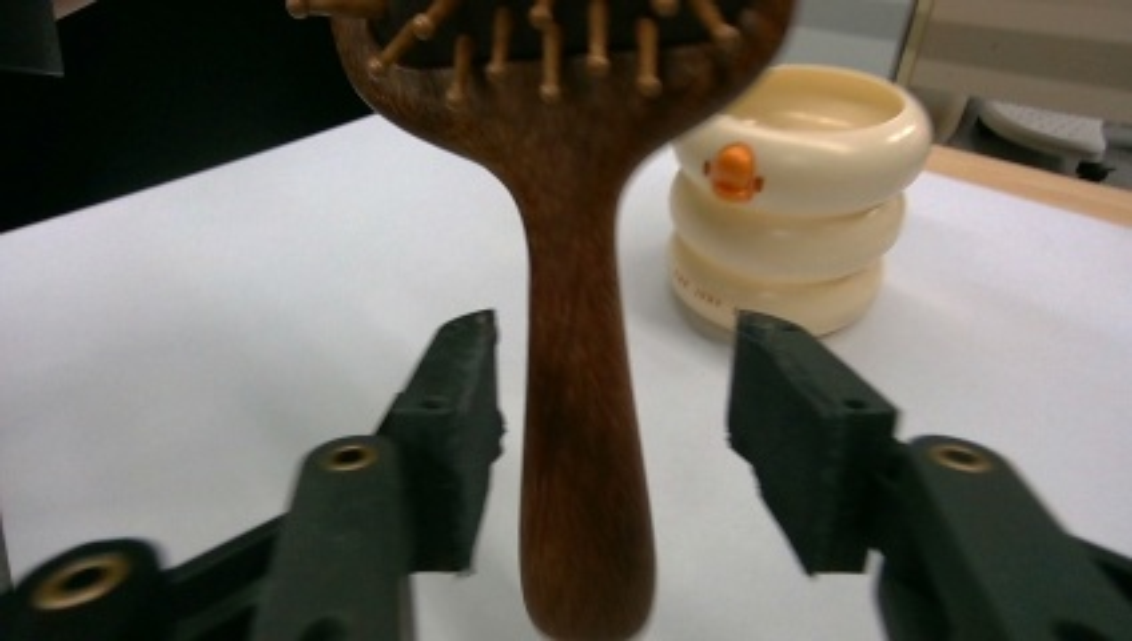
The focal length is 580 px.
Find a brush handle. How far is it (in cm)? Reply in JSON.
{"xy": [588, 524], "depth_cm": 9.3}
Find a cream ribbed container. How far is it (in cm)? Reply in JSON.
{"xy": [804, 161], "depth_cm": 21.2}
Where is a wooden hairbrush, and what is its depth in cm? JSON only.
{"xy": [548, 86], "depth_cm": 8.0}
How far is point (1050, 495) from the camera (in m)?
0.20
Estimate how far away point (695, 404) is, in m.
0.25
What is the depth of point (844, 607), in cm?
18.0
